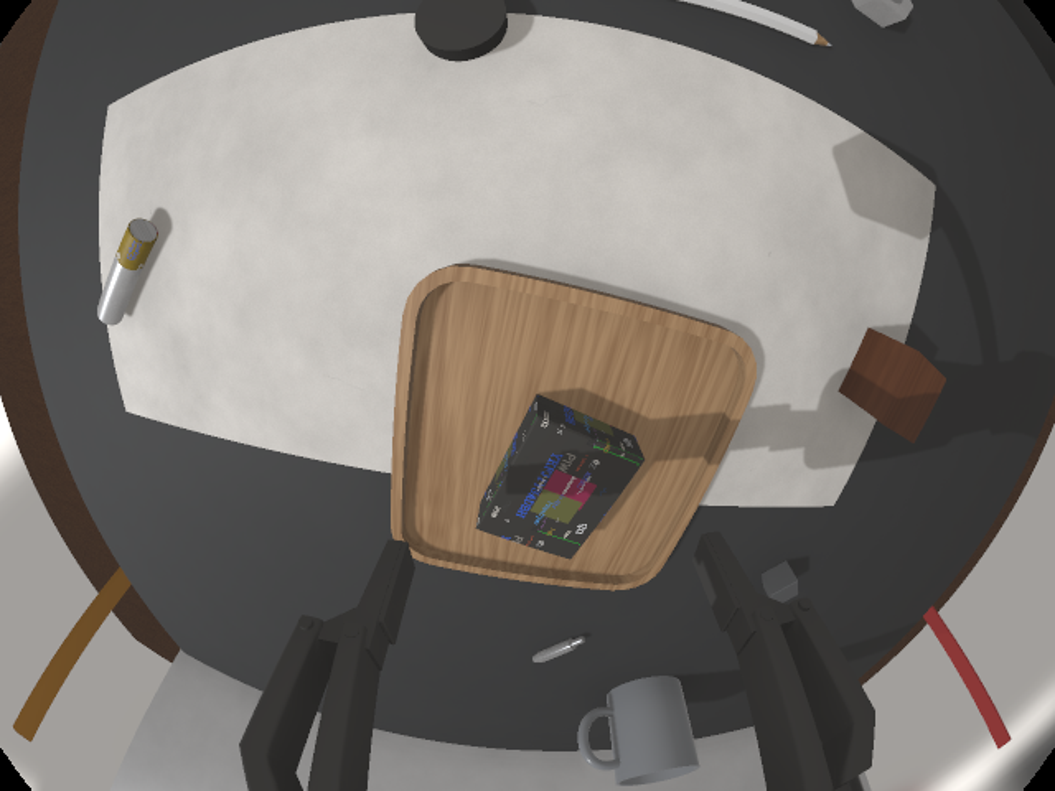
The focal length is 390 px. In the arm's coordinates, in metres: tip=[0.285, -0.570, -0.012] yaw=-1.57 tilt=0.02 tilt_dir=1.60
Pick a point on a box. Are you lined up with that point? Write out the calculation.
Box: pixel (557, 478)
Where the gripper would land: (553, 485)
Gap right in the picture ≈ 0.002 m
Gap up in the picture ≈ 0.004 m
Picture right, in the arm's axes = (cos(yaw), sin(yaw)) = (cos(-1.57), sin(-1.57)) = (0.001, -1.000)
Picture up, in the arm's axes = (-sin(yaw), cos(yaw)) = (1.000, 0.001)
Move = gap right × picture right + gap up × picture up = 0.002 × (0.001, -1.000) + 0.004 × (1.000, 0.001) = (0.004, -0.002) m
Goal = tip + move = (0.285, -0.570) + (0.004, -0.002) = (0.289, -0.572) m
Length of the move = √(0.004² + (-0.002)²) = 0.004 m
Lined up (within 0.02 m)? 0.004 < 0.02, so yes
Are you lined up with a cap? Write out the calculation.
Cap: pixel (460, 27)
Where the gripper would land: (553, 485)
Gap right in the picture ≈ -0.035 m
Gap up in the picture ≈ 0.188 m
Picture right, in the arm's axes = (cos(yaw), sin(yaw)) = (cos(-1.57), sin(-1.57)) = (0.001, -1.000)
Picture up, in the arm's axes = (-sin(yaw), cos(yaw)) = (1.000, 0.001)
Move = gap right × picture right + gap up × picture up = -0.035 × (0.001, -1.000) + 0.188 × (1.000, 0.001) = (0.188, 0.035) m
Goal = tip + move = (0.285, -0.570) + (0.188, 0.035) = (0.473, -0.535) m
Length of the move = √(0.188² + 0.035²) = 0.191 m
Lined up (within 0.02 m)? 0.191 ≥ 0.02, so no
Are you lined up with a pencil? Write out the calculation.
Pencil: pixel (760, 18)
Where the gripper would land: (553, 485)
Gap right in the picture ≈ 0.093 m
Gap up in the picture ≈ 0.215 m
Picture right, in the arm's axes = (cos(yaw), sin(yaw)) = (cos(-1.57), sin(-1.57)) = (0.001, -1.000)
Picture up, in the arm's axes = (-sin(yaw), cos(yaw)) = (1.000, 0.001)
Move = gap right × picture right + gap up × picture up = 0.093 × (0.001, -1.000) + 0.215 × (1.000, 0.001) = (0.215, -0.093) m
Goal = tip + move = (0.285, -0.570) + (0.215, -0.093) = (0.500, -0.663) m
Length of the move = √(0.215² + (-0.093)²) = 0.234 m
Lined up (within 0.02 m)? 0.234 ≥ 0.02, so no
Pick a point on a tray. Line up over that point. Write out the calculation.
Tray: pixel (576, 365)
Where the gripper would land: (553, 485)
Gap right in the picture ≈ 0.010 m
Gap up in the picture ≈ 0.047 m
Picture right, in the arm's axes = (cos(yaw), sin(yaw)) = (cos(-1.57), sin(-1.57)) = (0.001, -1.000)
Picture up, in the arm's axes = (-sin(yaw), cos(yaw)) = (1.000, 0.001)
Move = gap right × picture right + gap up × picture up = 0.010 × (0.001, -1.000) + 0.047 × (1.000, 0.001) = (0.047, -0.010) m
Goal = tip + move = (0.285, -0.570) + (0.047, -0.010) = (0.332, -0.580) m
Length of the move = √(0.047² + (-0.010)²) = 0.048 m
Lined up to begin with (within 0.02 m)? 0.048 ≥ 0.02, so no
